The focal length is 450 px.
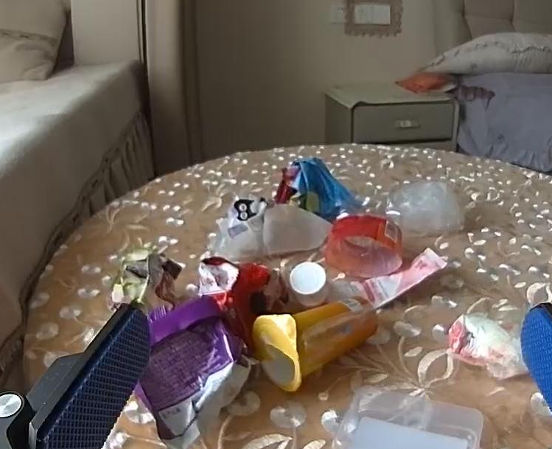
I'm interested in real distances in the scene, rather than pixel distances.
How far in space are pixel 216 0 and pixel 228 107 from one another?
0.464 metres

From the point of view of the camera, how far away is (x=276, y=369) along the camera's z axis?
31.7 centimetres

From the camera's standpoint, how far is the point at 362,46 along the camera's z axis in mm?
1885

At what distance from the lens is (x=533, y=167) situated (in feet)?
4.078

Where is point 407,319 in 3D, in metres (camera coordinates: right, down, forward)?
(0.112, 0.084, 0.376)

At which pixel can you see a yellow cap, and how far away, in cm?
(320, 335), 30.5 cm

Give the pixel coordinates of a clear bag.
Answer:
(424, 205)

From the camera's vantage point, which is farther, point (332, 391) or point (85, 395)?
point (332, 391)

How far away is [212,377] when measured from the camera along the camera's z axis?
0.278 m

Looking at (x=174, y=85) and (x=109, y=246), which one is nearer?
(x=109, y=246)

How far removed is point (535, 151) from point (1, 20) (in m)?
1.801

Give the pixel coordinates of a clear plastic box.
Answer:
(409, 442)

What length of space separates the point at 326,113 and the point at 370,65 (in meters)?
0.298

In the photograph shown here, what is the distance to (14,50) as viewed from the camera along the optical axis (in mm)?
1180

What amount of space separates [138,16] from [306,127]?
0.939m

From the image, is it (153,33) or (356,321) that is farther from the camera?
(153,33)

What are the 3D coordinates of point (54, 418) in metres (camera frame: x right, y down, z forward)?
(-0.042, 0.036, 0.072)

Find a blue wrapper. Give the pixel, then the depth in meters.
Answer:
[315, 183], 0.505 meters

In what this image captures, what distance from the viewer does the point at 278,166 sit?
732 mm

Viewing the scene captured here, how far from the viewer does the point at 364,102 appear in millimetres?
1655

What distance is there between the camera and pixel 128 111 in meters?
1.125

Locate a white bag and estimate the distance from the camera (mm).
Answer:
[257, 224], 450 mm

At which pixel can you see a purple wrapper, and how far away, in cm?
[188,367], 28.5 cm
